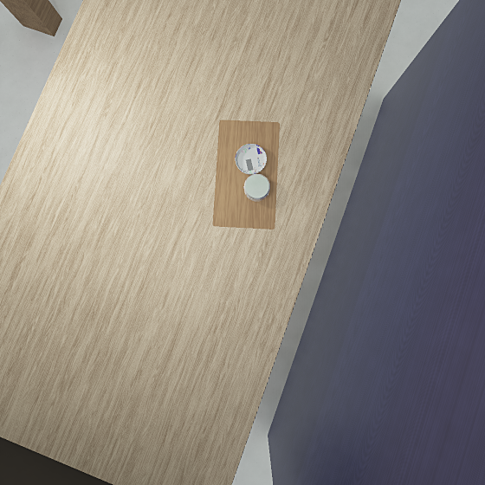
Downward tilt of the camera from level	84 deg
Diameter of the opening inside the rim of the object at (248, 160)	101 millimeters
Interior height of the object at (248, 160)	15 millimeters
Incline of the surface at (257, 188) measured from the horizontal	0 deg
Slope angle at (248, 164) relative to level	0 deg
